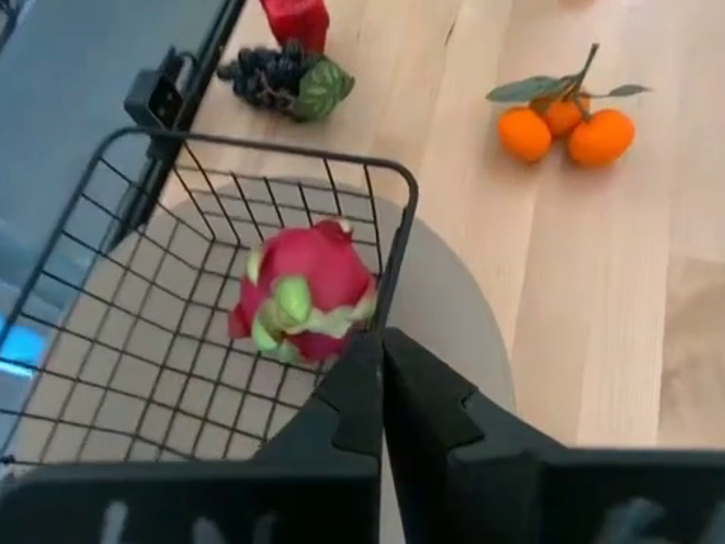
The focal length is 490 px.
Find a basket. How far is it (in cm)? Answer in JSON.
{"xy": [148, 390], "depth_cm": 38.6}
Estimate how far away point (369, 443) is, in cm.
5.8
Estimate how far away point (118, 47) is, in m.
1.903
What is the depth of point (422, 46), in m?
0.465
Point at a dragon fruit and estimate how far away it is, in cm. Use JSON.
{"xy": [292, 309], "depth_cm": 23.4}
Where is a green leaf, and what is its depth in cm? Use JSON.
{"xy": [325, 82], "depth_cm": 40.2}
